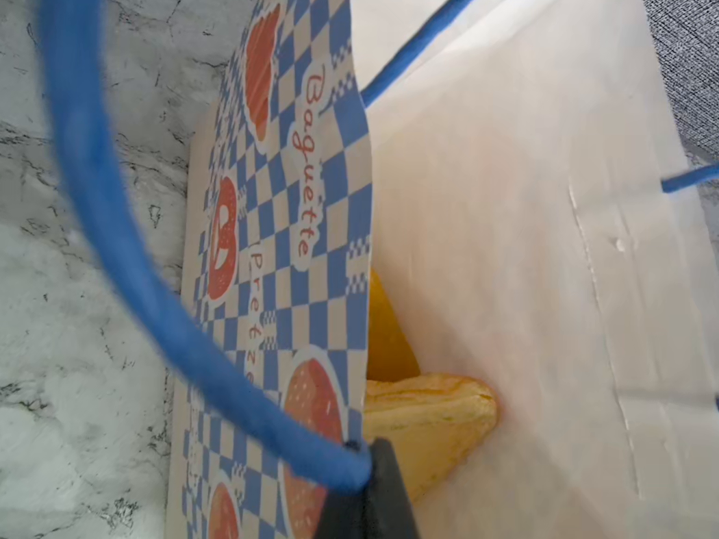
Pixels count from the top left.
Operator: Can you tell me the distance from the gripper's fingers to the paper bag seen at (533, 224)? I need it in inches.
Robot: 5.6in
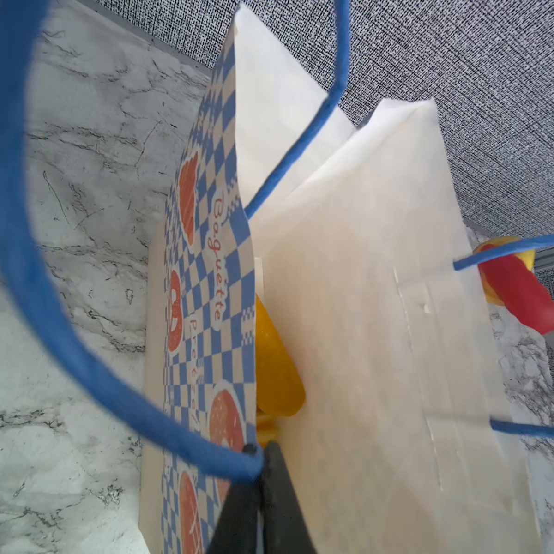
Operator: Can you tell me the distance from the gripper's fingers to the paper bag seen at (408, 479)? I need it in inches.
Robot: 4.6in
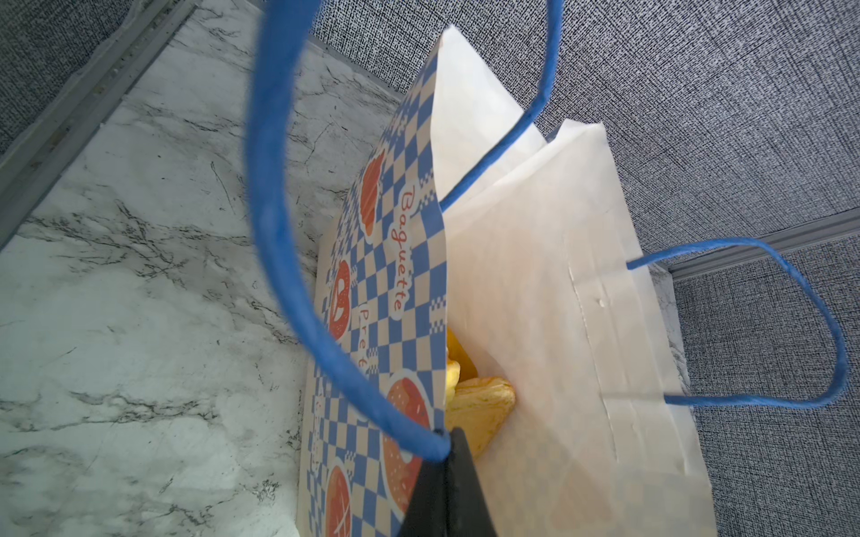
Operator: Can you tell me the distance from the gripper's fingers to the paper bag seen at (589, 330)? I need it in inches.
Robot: 5.3in
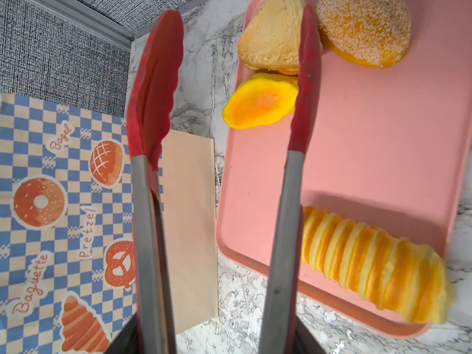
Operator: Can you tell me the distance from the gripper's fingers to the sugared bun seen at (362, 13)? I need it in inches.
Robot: 10.9in
